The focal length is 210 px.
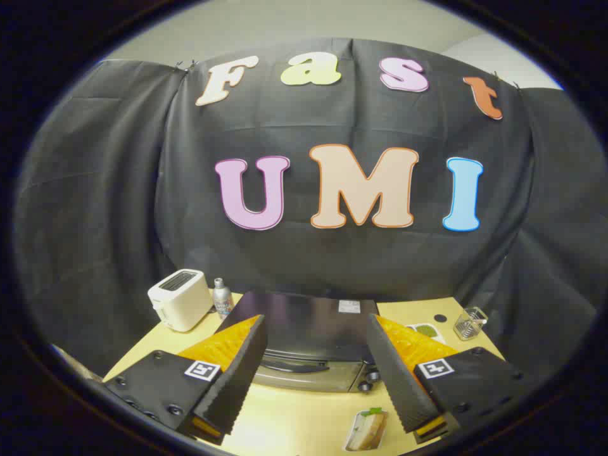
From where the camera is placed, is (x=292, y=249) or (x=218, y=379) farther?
(x=292, y=249)

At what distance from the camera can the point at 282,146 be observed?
0.646 m

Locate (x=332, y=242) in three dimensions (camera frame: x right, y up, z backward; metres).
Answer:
(0.097, -0.058, -0.697)

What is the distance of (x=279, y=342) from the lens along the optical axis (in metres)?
0.317

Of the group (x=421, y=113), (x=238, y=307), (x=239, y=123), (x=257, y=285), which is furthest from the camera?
(x=257, y=285)

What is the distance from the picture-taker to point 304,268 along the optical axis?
737 mm

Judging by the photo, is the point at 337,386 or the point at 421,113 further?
the point at 421,113

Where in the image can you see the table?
(303, 424)

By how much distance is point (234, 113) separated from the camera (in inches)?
25.17

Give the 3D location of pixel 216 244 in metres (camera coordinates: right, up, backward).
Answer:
(-0.355, -0.071, -0.784)

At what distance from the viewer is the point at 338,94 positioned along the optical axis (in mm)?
559

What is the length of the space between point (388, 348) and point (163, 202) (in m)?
1.003

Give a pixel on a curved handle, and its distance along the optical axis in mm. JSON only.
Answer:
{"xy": [296, 368], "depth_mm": 277}

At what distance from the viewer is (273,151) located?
2.153 ft

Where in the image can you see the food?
(366,430)

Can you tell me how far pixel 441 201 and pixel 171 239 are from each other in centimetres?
111.8

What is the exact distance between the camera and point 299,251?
72.7cm

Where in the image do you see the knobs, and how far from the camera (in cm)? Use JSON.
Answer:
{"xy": [365, 386], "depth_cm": 26.8}

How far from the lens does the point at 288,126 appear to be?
0.623m

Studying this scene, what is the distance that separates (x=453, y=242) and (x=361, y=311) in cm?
49.3

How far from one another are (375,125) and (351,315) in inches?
25.02
